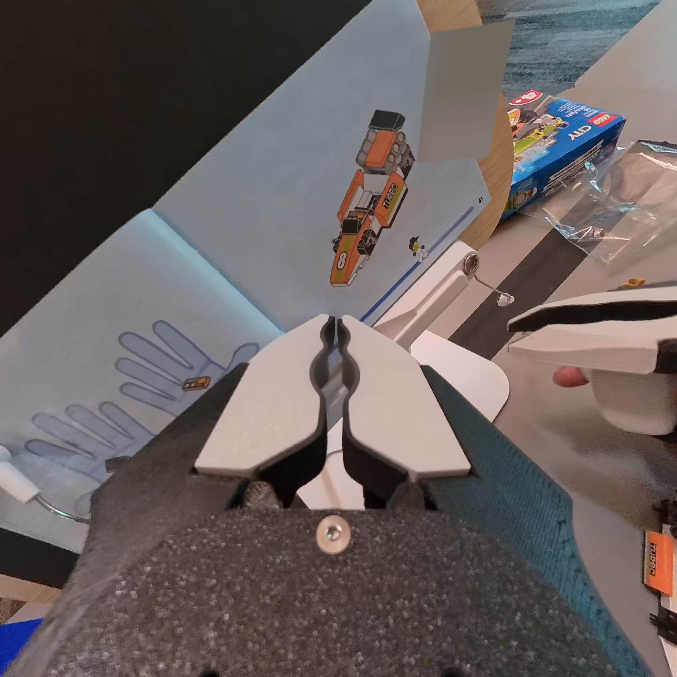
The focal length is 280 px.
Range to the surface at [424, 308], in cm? Looks like 14.7 centimetres.
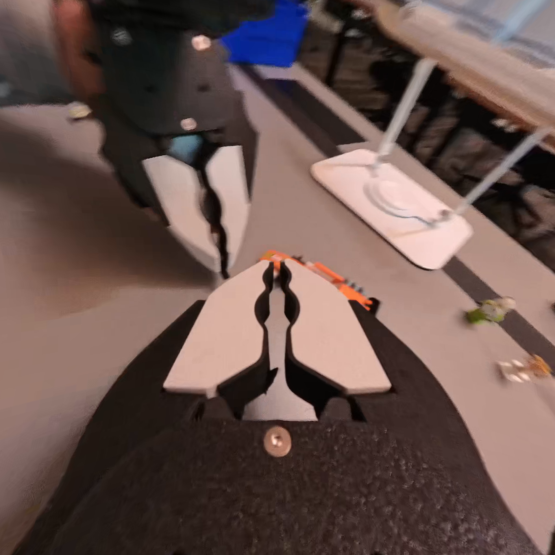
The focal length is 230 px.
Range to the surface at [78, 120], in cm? Looks like 29.3 centimetres.
